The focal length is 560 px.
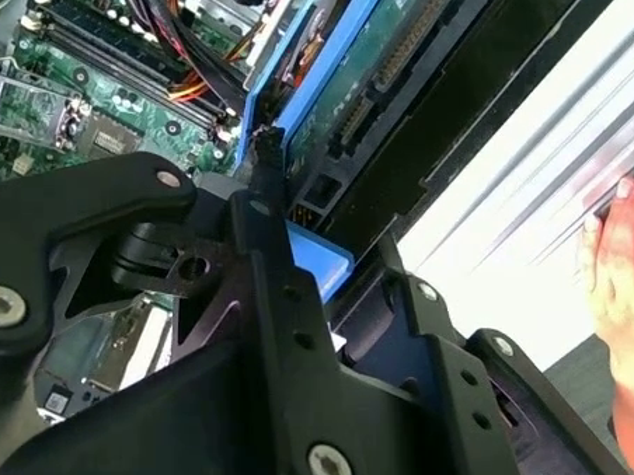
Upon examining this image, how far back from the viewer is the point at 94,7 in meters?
0.363

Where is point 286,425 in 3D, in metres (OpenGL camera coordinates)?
(-0.004, -0.022, -0.066)

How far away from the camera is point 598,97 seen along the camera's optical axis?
1.347ft

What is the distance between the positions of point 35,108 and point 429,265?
343mm

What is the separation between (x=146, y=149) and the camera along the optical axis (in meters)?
0.419

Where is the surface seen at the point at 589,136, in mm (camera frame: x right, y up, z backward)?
(200, 74, -427)

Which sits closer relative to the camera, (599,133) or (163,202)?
(163,202)

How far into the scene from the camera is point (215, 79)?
31.9cm

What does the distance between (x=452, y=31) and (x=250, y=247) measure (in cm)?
6.5

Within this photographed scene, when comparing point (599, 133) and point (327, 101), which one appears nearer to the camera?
point (327, 101)

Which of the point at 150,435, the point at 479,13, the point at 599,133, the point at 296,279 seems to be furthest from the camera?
the point at 599,133

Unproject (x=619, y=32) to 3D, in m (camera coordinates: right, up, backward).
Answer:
(0.200, 0.136, -0.387)

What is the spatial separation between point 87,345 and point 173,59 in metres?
0.229

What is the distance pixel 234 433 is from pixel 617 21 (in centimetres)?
41.1

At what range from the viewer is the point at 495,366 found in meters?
0.115

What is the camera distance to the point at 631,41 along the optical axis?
0.390 metres

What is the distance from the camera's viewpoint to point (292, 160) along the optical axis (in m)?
0.150

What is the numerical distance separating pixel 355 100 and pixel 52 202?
0.073m

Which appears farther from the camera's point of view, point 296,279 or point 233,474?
point 296,279

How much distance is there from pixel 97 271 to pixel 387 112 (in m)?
0.073

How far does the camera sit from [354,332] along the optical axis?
0.440 feet

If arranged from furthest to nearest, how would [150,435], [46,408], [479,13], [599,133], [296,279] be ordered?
[599,133] → [46,408] → [479,13] → [296,279] → [150,435]

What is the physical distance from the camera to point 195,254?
0.106 meters
